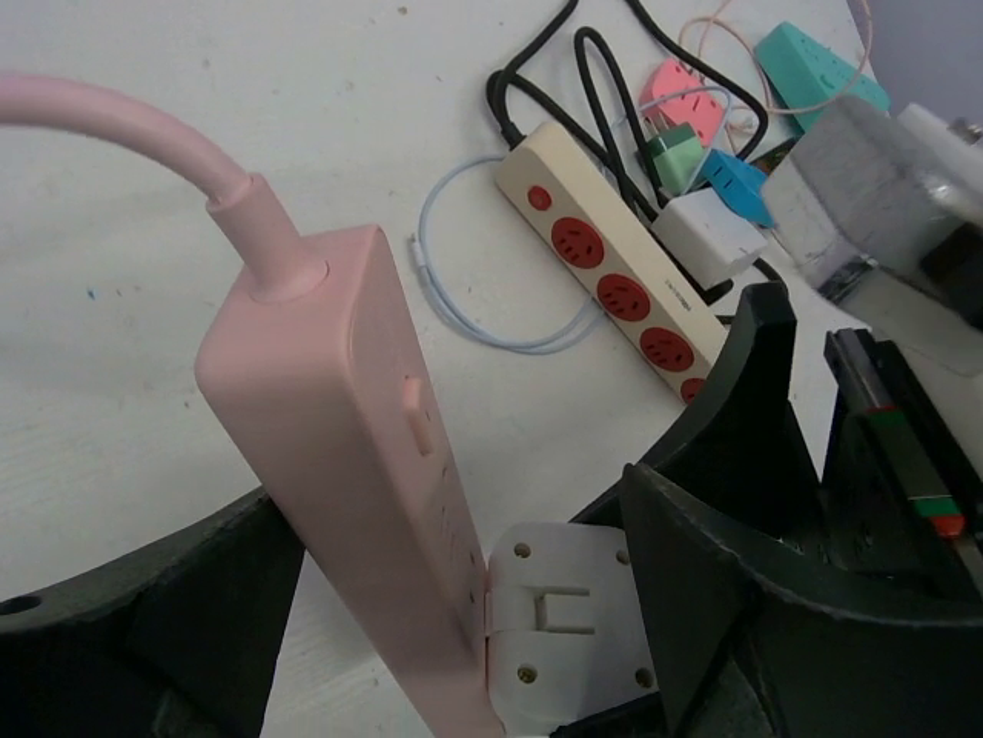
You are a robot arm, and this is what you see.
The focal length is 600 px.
When the pink adapter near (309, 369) is the comparison point, does the beige power strip sit closer to the camera or farther from it?
Farther
To reach the pink adapter, which way would the beige power strip need to slide across the image, right or left?
Left
With respect to the picture, does the beige power strip head down or up to reach the pink adapter?
Down
